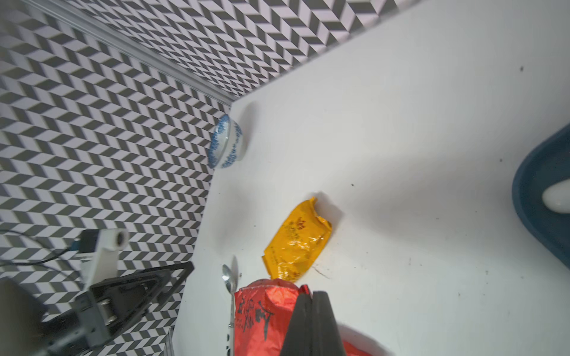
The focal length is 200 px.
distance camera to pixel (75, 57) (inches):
17.1
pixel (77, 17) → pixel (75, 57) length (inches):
2.9
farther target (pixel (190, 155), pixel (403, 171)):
pixel (190, 155)
